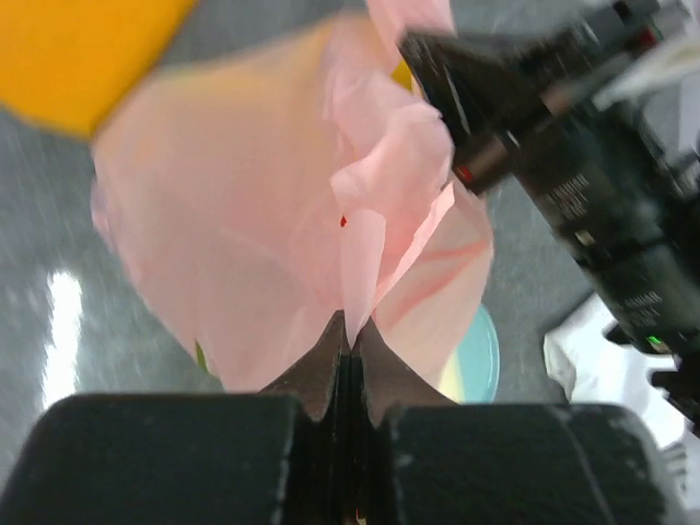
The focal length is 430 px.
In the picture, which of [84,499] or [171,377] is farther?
[171,377]

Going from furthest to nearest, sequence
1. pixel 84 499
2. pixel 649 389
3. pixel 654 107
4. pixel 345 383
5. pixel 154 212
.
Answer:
1. pixel 654 107
2. pixel 649 389
3. pixel 154 212
4. pixel 345 383
5. pixel 84 499

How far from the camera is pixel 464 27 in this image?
0.543 metres

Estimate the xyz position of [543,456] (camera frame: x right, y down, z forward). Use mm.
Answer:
(14, 14, 31)

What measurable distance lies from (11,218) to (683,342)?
43.4cm

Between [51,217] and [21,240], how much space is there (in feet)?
0.089

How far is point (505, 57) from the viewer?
7.20 inches

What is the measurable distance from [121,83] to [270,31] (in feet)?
0.513

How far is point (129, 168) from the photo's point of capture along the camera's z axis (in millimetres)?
322

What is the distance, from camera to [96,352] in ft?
1.151

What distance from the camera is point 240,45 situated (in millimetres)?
408

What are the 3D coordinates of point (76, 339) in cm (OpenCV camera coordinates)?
(-22.7, 6.1, 34.4)

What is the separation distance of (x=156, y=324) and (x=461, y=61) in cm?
31.8

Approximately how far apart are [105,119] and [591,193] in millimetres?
350

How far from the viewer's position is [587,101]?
0.531 ft

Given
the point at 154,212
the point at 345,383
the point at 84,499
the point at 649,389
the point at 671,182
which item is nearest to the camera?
the point at 84,499

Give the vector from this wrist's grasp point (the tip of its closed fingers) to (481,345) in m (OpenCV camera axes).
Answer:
(0.161, 0.084, 0.393)

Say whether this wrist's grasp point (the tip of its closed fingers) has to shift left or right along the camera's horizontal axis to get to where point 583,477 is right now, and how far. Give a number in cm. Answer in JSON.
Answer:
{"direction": "right", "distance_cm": 1.8}

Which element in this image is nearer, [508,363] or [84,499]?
[84,499]

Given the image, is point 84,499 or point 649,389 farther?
point 649,389

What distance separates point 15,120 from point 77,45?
0.075 m

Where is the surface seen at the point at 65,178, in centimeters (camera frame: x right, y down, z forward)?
(-23.4, -6.8, 34.1)

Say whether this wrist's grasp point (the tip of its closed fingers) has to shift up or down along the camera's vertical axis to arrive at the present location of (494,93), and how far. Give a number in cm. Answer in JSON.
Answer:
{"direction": "up", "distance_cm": 9.8}

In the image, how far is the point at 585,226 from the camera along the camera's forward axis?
18.4 cm

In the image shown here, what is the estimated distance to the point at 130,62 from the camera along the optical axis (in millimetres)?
346

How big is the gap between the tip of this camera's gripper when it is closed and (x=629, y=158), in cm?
12.9

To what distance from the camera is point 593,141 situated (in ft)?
0.558
